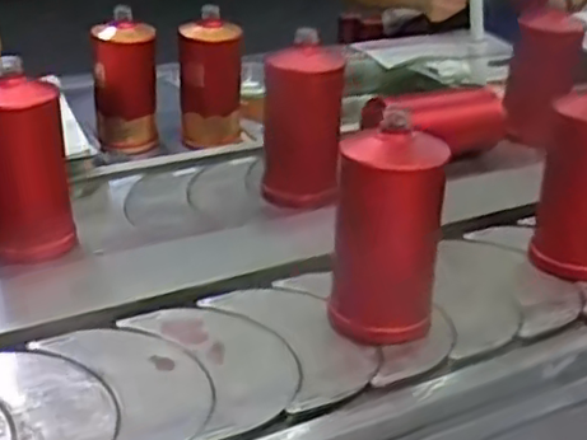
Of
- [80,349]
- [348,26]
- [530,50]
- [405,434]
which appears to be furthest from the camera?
[348,26]

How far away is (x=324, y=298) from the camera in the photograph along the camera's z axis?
2.443 ft

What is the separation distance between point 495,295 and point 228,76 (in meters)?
0.53

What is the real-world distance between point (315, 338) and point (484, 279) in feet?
0.58

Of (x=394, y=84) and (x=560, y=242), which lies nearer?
(x=560, y=242)

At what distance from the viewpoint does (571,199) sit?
78.7 cm

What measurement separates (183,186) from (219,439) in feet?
1.43

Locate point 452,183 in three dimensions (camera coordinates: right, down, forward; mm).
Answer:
(201, -46, 1037)

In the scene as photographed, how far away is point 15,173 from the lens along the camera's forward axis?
0.76 meters

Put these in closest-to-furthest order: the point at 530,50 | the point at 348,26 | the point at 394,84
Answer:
the point at 530,50 < the point at 394,84 < the point at 348,26

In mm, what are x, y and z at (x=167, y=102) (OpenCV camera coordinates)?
(-184, -172, 1181)

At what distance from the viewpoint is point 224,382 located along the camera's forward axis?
636mm

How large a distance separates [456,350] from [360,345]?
78mm

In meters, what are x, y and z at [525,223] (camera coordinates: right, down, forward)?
(0.243, 0.003, 0.863)

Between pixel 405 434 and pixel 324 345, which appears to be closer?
pixel 405 434

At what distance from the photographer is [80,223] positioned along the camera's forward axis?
0.85m

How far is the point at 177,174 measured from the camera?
0.97 m

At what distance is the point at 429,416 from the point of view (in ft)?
2.00

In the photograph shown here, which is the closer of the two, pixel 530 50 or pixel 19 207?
pixel 19 207

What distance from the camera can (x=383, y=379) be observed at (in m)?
0.64

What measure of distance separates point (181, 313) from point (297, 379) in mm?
129

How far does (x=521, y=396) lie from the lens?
0.64 meters

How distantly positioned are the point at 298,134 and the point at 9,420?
443 mm
